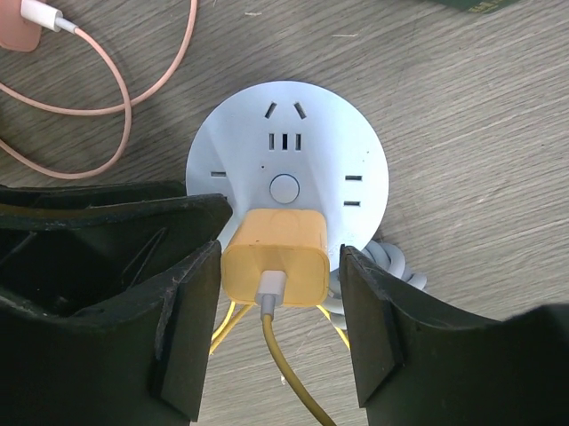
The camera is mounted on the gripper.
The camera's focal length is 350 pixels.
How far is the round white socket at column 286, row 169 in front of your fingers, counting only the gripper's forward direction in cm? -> 4.0
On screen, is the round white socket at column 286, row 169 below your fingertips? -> no
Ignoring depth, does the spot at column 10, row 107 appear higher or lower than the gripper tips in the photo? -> higher
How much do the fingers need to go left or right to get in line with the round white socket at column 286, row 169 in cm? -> right: 0.3
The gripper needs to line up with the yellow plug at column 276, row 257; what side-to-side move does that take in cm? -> left: 0.1
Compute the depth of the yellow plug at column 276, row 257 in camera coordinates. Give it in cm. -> 13.2
